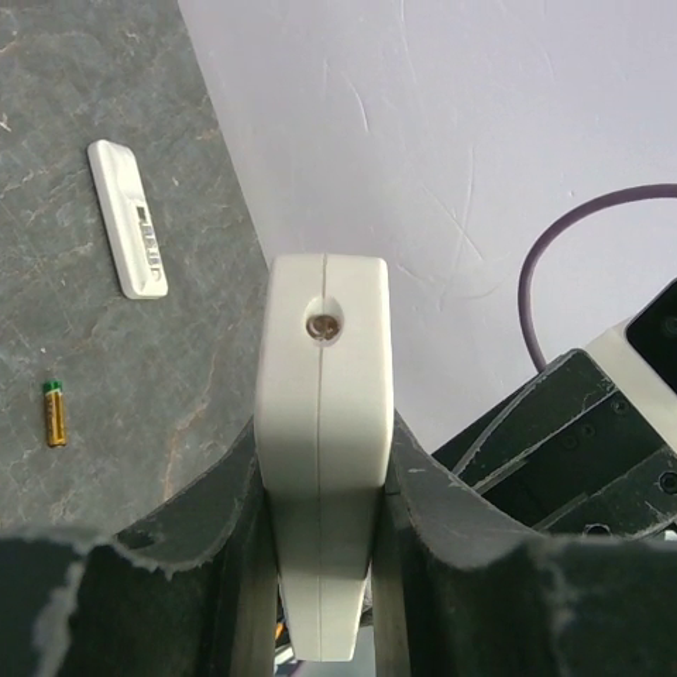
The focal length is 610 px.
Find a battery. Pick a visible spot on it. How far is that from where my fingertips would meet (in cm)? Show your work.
Where the fingertips would meet: pixel (324, 416), depth: about 14.9 cm
Battery: pixel (55, 408), depth: about 39.3 cm
Ahead = object depth - fingertip depth = 39.3 - 14.9 = 24.4 cm
Right of the fingertips: about -17.7 cm
Down from the fingertips: about 2.5 cm
Straight-line distance = sqrt(ahead^2 + right^2 + down^2) = sqrt(24.4^2 + (-17.7)^2 + 2.5^2) = 30.2 cm
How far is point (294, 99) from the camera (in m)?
0.737
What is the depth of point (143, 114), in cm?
58.2
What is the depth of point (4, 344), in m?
0.376
